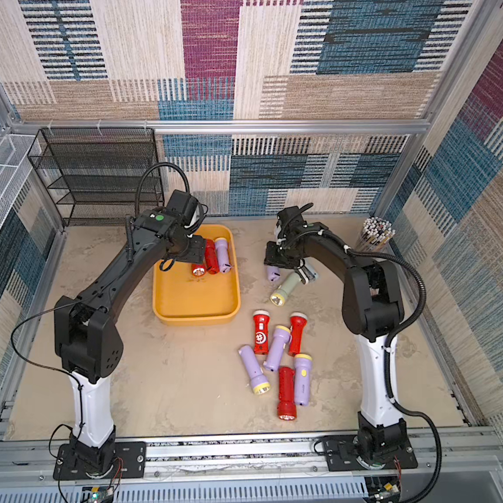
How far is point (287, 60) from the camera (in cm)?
83.5
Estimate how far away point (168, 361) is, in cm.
89.7
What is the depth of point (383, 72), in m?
0.863
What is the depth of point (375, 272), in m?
0.634
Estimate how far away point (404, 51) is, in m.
0.827
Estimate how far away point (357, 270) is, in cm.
60.8
